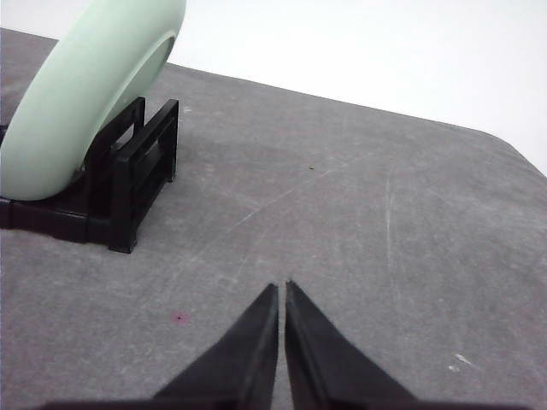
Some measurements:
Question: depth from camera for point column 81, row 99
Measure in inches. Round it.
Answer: 8

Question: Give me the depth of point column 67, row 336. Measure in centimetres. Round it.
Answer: 22

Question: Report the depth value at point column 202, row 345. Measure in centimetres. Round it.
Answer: 24

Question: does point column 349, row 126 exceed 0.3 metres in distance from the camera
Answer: yes

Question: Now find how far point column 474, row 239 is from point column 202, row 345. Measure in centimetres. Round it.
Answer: 31

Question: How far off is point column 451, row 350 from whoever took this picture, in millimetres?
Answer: 274

